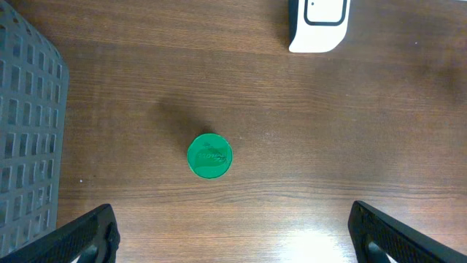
(1) How far must I push the gripper forward so the fingertips line up with the green container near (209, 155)?
[A] 8.6 inches
[B] 14.8 inches
Solution: A
(2) hand lined up w/ the green container to within 2 inches?
[A] Yes
[B] No
Solution: B
